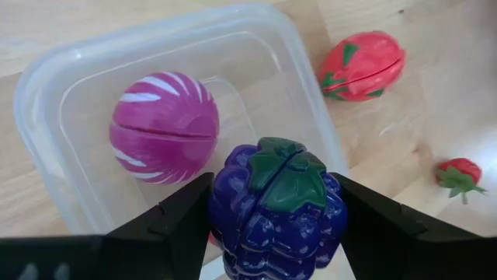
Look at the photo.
<question>Which is nearer to the camera, would you say: the magenta ball at [164, 128] or the tupperware at [63, 86]?</question>
<answer>the magenta ball</answer>
<question>What's the actual width across the magenta ball at [164, 128] in metres?</question>
<answer>0.049 m</answer>
